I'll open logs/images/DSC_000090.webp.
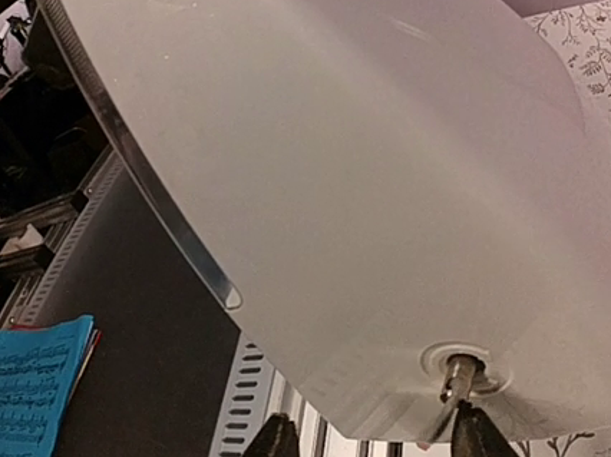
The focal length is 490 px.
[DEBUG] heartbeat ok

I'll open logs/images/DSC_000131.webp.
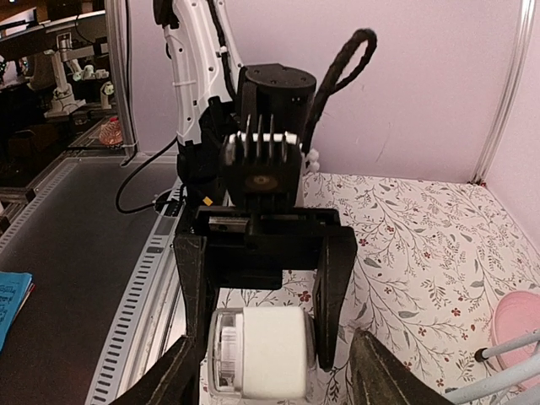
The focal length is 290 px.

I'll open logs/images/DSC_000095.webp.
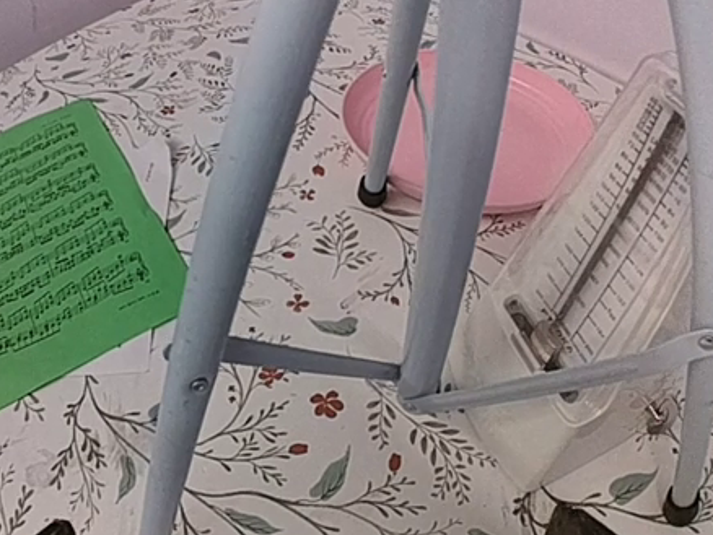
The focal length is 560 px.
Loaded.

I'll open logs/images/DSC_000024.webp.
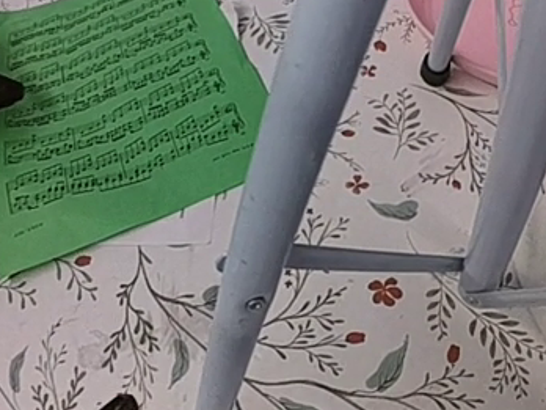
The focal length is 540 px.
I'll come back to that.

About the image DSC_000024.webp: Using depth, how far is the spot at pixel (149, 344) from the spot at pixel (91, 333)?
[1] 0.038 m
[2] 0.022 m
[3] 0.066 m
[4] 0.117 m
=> 1
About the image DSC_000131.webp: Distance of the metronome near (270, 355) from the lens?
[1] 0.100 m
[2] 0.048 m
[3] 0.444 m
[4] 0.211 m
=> 1
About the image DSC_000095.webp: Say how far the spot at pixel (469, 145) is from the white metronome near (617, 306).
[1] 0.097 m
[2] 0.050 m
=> 1
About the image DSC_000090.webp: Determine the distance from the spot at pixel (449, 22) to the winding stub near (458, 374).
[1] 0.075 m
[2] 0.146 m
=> 1
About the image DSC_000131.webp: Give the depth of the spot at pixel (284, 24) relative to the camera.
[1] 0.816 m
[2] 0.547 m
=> 2
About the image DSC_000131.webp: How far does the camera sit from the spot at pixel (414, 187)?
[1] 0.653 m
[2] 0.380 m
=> 1
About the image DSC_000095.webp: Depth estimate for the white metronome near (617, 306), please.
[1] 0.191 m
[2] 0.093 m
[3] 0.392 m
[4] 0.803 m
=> 1
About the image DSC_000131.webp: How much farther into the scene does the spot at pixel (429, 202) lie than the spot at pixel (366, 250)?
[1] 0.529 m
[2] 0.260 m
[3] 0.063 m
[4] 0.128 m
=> 4
